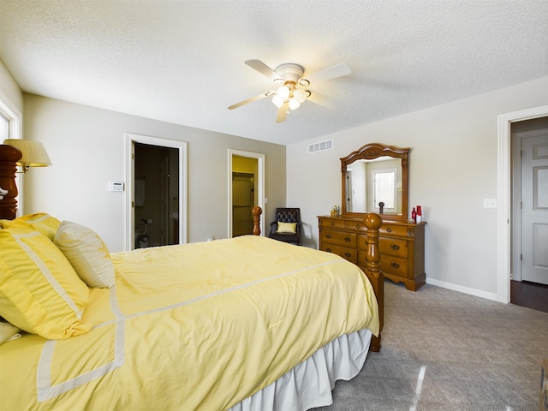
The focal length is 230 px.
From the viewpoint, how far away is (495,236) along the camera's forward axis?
8.91 ft

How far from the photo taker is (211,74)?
2.30 m

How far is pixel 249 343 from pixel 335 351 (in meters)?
0.73

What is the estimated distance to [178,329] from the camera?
2.87 feet

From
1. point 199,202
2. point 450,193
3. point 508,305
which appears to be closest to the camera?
point 508,305

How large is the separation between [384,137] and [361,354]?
317cm

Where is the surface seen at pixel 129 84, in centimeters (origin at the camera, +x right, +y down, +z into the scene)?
(-157, -132, 251)

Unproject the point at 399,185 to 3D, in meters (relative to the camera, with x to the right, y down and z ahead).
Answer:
(1.89, -0.30, 3.48)

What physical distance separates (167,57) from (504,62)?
3.04m

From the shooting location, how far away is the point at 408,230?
3012mm

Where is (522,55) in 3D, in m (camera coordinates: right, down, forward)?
(2.15, -1.30, 2.00)

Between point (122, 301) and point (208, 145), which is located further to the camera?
point (208, 145)

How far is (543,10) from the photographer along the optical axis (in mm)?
1530

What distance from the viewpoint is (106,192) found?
3234 mm

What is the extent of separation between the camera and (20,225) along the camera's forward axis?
102 centimetres

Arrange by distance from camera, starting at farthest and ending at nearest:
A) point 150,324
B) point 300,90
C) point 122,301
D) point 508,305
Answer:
1. point 508,305
2. point 300,90
3. point 122,301
4. point 150,324

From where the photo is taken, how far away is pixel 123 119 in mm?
3361

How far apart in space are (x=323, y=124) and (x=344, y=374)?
136 inches

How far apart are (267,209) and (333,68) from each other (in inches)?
139

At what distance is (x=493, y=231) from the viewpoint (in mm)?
2727

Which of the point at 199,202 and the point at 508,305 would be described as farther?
the point at 199,202

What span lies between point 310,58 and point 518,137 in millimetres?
3475

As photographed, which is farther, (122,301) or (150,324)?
(122,301)
